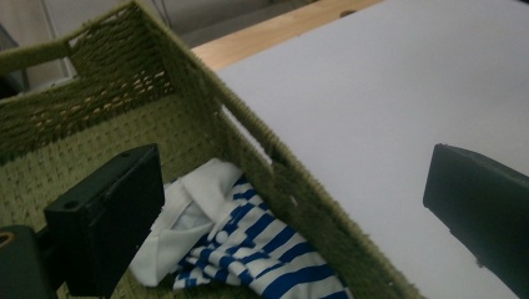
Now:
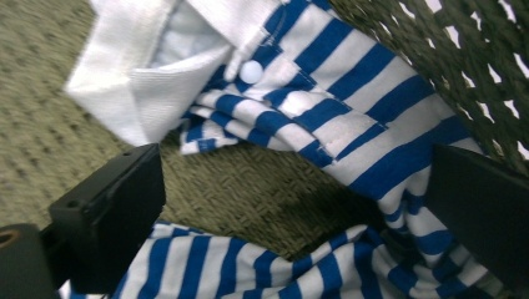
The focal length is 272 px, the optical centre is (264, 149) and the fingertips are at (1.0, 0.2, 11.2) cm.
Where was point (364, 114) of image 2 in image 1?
[276, 259]
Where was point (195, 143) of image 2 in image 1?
[183, 281]
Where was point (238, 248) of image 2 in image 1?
out of view
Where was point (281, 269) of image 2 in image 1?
out of view
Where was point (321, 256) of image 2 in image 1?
out of view
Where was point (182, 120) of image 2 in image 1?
[179, 266]
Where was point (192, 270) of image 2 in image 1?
out of view
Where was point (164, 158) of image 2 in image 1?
[158, 298]
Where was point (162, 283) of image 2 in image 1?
out of view
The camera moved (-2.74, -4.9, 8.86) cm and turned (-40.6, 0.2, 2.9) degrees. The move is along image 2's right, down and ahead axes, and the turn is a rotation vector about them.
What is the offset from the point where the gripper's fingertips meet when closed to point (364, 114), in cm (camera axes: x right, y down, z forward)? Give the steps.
Same point in image 1: (276, 259)
Lens distortion: small
Without the rotation = (276, 259) rotated by (40.6, -0.2, -2.9) degrees = (275, 57)
Shift in x = 275 - 364 = -89 px
Pixels from centre = 275 - 264 = 11 px
Depth = (focal length * move right - pixels from centre * move ahead) / shift = (272 * (-2.74) - 11 * 8.86) / (-89) = (-745.28 - 97.46) / (-89) = -842.74 / (-89) = 9.5 cm
Right of the camera = (x - centre x) * depth / focal length = (364 - 264) * 9.5 / 272 = 3.5 cm
Down from the camera = (y - centre y) * depth / focal length = (114 - 149) * 9.5 / 272 = -1.2 cm
Offset = (right, down, depth) - fingertips = (3.5, -1.2, 9.5) - (1.0, 0.2, 11.2) = (2.5, -1.4, -1.7) cm
If I closed now, would that point be between the fingertips? no
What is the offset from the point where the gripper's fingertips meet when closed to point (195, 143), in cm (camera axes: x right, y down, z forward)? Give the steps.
Same point in image 1: (183, 281)
Lens distortion: small
Without the rotation = (183, 281) rotated by (40.6, -0.2, -2.9) degrees = (189, 81)
Shift in y = 81 - 143 = -62 px
Pixels from centre = 81 - 149 = -68 px
Depth = (focal length * move down - pixels from centre * move ahead) / shift = (272 * (-4.9) - (-68) * 8.86) / (-62) = (-1332.8 - (-602.48)) / (-62) = -730.32 / (-62) = 11.8 cm
Right of the camera = (x - centre x) * depth / focal length = (195 - 264) * 11.8 / 272 = -3.0 cm
Down from the camera = (y - centre y) * depth / focal length = (143 - 149) * 11.8 / 272 = -0.3 cm
Offset = (right, down, depth) - fingertips = (-3.0, -0.3, 11.8) - (1.0, 0.2, 11.2) = (-4.0, -0.5, 0.6) cm
If I closed now, would that point be between the fingertips? maybe
